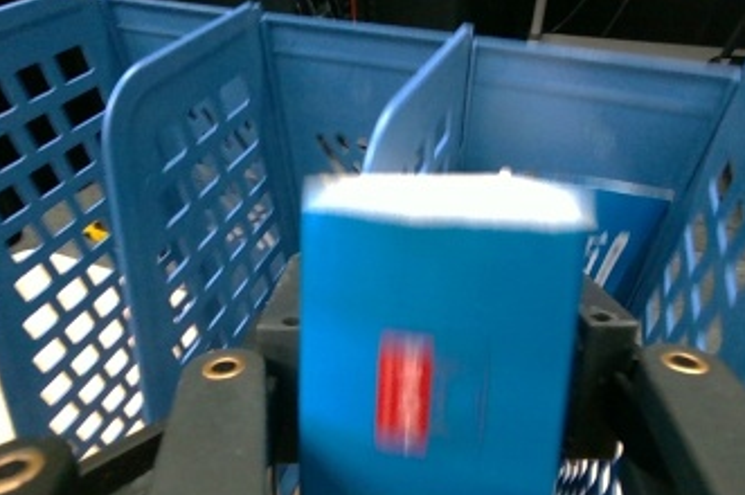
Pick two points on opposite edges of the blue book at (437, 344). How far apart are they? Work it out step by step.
True size: about 3.7 cm
Edges: (302, 344), (572, 344)
Size in pixels = 572 - 302 = 270 px
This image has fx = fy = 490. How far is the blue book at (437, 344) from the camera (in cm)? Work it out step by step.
Distance = focal length * true size / size in pixels = 490 * 3.7 / 270 = 6.7 cm
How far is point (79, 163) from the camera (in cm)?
135.3
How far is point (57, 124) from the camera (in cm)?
20.3
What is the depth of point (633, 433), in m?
0.069
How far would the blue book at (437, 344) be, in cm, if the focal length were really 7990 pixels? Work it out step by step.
Distance = focal length * true size / size in pixels = 7990 * 3.7 / 270 = 109.5 cm
